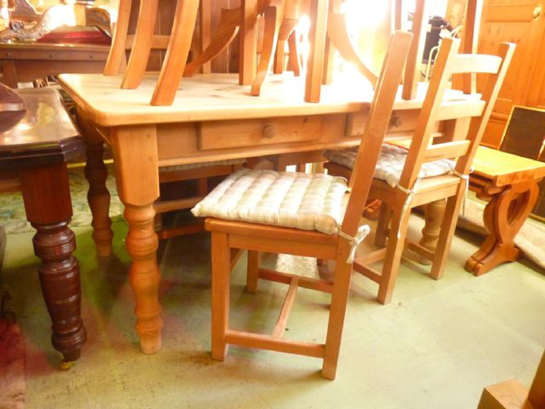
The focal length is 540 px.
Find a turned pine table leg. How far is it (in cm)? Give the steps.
Pixel: (141, 225)
Endpoints: (133, 127), (151, 353)
Size in pixels = √((151 - 133)² + (353 - 127)²) = 227 px
True size ≈ 66.2 cm
Distance = focal length × true size / size in pixels = 540 × 66.2 / 227 = 157.5 cm
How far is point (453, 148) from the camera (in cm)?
196.1
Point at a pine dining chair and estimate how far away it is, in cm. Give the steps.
Pixel: (296, 230)
Endpoints: (222, 358), (405, 34)
Size in pixels = √((405 - 222)² + (358 - 34)²) = 372 px
True size ≈ 108.9 cm
Distance = focal length × true size / size in pixels = 540 × 108.9 / 372 = 158.1 cm
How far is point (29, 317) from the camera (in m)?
1.89
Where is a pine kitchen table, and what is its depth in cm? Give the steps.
Pixel: (198, 139)
Endpoints: (89, 193), (422, 98)
Size in pixels = √((422 - 89)² + (193 - 98)²) = 346 px
True size ≈ 105.9 cm
Distance = focal length × true size / size in pixels = 540 × 105.9 / 346 = 165.3 cm
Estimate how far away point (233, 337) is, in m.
1.68
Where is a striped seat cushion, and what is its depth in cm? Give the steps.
Pixel: (277, 200)
Endpoints: (198, 203), (342, 202)
Size in pixels = √((342 - 198)² + (203 - 202)²) = 144 px
True size ≈ 43.2 cm
Distance = focal length × true size / size in pixels = 540 × 43.2 / 144 = 162.0 cm
